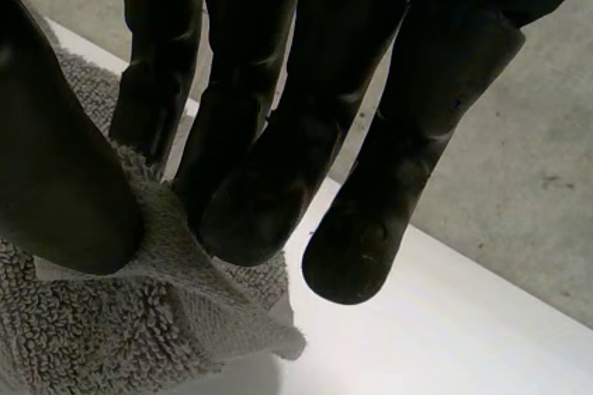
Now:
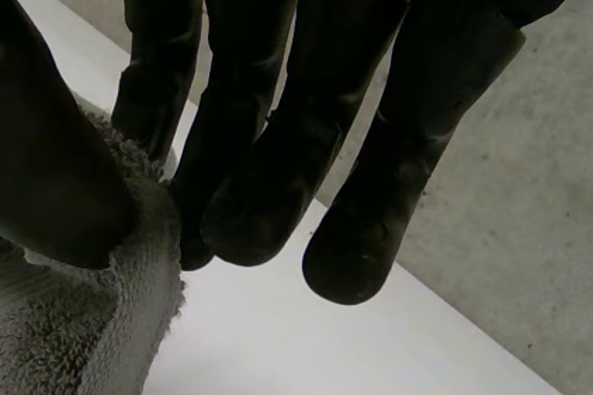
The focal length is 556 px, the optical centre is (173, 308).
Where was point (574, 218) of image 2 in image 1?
[504, 117]
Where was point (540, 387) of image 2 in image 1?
[495, 281]
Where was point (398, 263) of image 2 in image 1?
hidden
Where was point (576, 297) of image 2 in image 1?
[516, 191]
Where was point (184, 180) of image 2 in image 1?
on the gripper
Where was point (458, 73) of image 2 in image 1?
on the gripper
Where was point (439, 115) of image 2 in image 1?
on the gripper
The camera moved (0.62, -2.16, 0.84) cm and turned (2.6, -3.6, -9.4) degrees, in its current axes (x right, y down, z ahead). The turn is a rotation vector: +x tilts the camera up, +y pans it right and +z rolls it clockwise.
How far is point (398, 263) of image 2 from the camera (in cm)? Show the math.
In image 1: hidden, so can't triangulate
Estimated depth ~ 63.0 cm
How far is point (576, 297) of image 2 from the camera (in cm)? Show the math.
In image 1: (516, 191)
Lens distortion: too large to triangulate
Estimated depth ~ 54.2 cm
